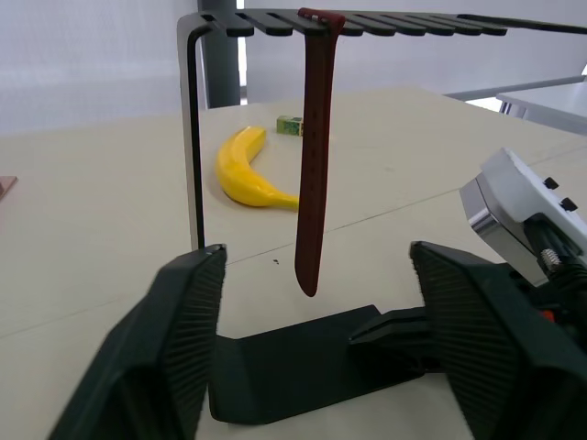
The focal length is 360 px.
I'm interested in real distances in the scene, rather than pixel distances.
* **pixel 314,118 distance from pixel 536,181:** 8.3 cm
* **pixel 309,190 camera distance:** 12.1 cm
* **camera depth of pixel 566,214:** 11.4 cm
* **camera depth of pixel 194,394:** 7.0 cm
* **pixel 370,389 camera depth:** 18.3 cm
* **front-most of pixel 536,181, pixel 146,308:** pixel 146,308
